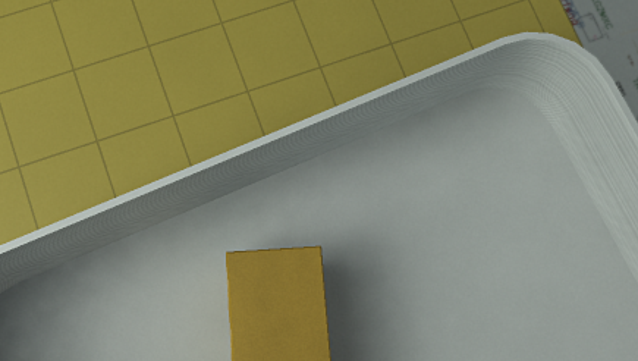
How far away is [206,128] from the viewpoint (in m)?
0.372

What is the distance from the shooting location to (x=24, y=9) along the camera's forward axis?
0.376 meters

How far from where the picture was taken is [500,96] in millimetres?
386

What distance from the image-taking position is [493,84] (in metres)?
0.380

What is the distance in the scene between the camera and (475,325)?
0.361m

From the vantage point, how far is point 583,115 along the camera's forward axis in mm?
356
